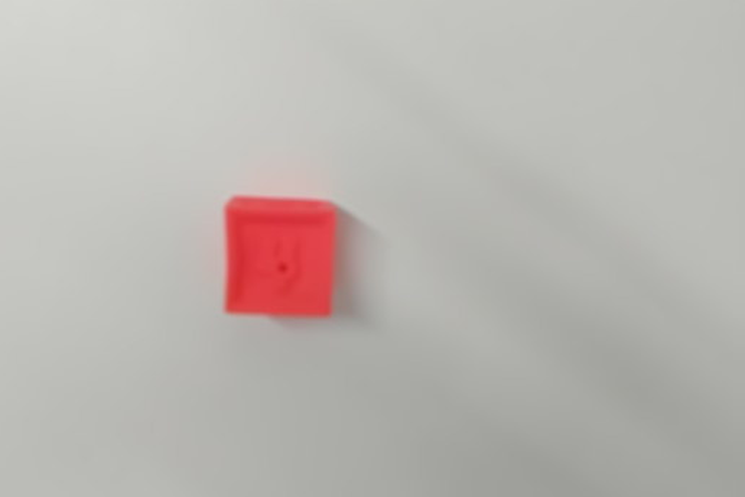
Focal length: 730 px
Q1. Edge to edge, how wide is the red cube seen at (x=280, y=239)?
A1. Approximately 5.1cm

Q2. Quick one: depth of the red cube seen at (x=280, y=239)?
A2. Approximately 35.7cm

